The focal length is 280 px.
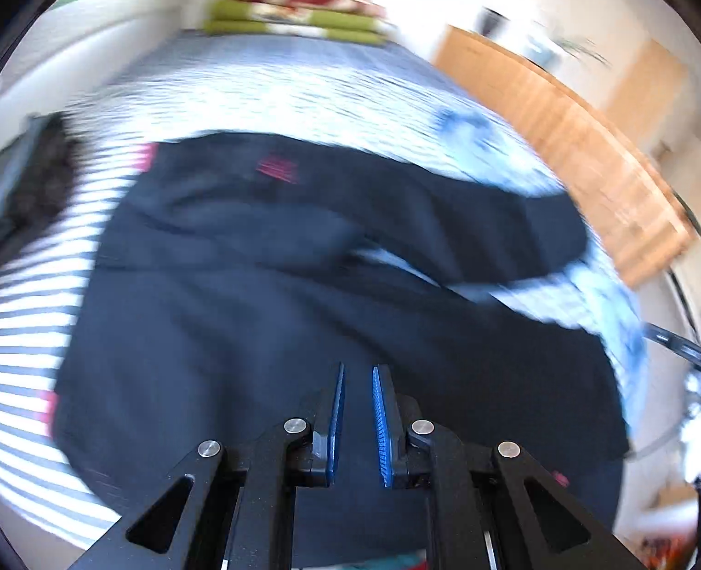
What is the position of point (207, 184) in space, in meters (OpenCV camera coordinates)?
(-0.166, -0.118, 0.285)

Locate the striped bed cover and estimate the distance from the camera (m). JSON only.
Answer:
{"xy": [265, 89], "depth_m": 0.464}

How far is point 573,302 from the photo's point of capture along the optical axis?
0.35 meters

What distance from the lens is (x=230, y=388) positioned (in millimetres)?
194

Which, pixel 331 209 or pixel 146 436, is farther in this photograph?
pixel 331 209

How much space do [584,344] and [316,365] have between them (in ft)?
1.26

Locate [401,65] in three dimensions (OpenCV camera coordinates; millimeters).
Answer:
(191, -861, 849)

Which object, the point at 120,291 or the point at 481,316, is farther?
the point at 481,316

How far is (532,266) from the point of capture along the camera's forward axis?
1.128 feet

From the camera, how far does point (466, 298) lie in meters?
0.29

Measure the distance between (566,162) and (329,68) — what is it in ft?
2.32

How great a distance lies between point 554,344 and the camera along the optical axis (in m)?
0.29

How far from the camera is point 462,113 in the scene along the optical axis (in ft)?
1.59

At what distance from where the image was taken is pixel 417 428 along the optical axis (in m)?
0.07

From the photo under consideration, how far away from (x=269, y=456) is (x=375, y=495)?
6.31 inches

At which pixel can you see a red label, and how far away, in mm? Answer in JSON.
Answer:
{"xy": [277, 169], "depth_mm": 321}

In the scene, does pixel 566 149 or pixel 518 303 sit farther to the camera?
pixel 566 149

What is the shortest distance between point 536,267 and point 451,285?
0.552 ft

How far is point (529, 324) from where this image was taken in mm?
298
